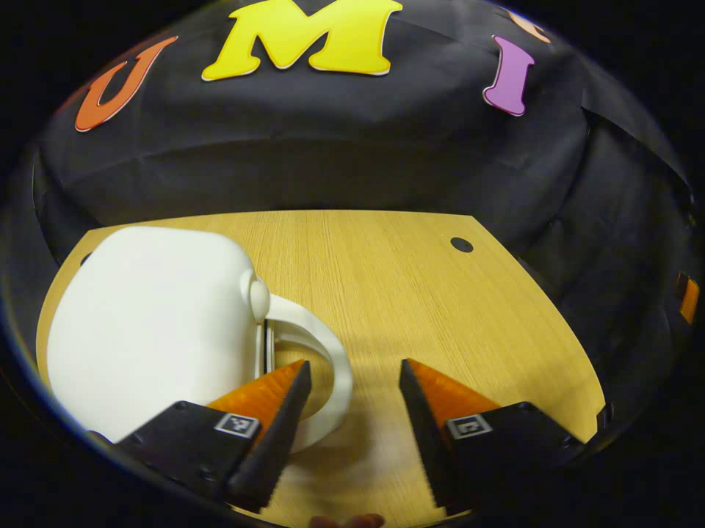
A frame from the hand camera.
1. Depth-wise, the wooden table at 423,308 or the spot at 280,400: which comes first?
The closer one is the spot at 280,400.
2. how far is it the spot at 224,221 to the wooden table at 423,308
roughly 43 centimetres
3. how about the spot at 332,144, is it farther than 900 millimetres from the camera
no
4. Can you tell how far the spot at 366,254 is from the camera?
Its depth is about 41 centimetres.
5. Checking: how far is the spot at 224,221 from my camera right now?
Close to 43 centimetres.
